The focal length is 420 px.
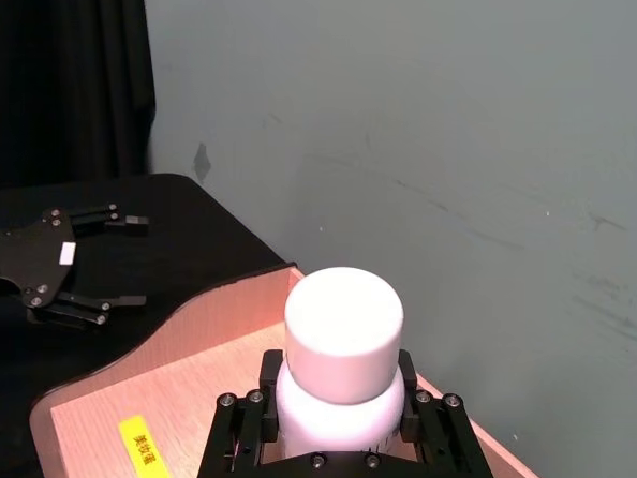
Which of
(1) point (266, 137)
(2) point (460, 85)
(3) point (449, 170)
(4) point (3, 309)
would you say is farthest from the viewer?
(1) point (266, 137)

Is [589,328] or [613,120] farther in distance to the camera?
[589,328]

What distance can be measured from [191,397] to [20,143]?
30.54 inches

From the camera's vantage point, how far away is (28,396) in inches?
13.89

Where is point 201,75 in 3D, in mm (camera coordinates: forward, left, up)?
(695, 195, 272)

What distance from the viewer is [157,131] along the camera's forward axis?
905 millimetres

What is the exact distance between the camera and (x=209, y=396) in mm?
281

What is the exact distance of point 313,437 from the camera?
127mm

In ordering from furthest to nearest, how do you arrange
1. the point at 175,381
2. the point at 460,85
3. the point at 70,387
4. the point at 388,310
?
the point at 460,85
the point at 175,381
the point at 70,387
the point at 388,310

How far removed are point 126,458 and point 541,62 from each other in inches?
14.30

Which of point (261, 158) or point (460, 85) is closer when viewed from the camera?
point (460, 85)

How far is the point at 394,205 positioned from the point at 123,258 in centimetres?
35.6

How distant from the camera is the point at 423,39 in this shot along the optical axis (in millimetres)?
357

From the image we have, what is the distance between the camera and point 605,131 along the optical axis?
269mm

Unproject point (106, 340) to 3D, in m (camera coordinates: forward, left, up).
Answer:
(0.420, 0.212, -0.101)

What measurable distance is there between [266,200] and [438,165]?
0.30 meters

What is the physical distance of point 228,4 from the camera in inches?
22.97

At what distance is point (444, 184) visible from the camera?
0.37 m

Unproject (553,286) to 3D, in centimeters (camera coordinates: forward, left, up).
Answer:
(31.6, -17.6, -3.6)

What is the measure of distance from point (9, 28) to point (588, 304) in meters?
0.94

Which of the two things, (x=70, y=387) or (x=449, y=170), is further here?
(x=449, y=170)

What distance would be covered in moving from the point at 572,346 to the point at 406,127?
0.23 metres

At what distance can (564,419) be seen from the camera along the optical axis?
33.1 cm
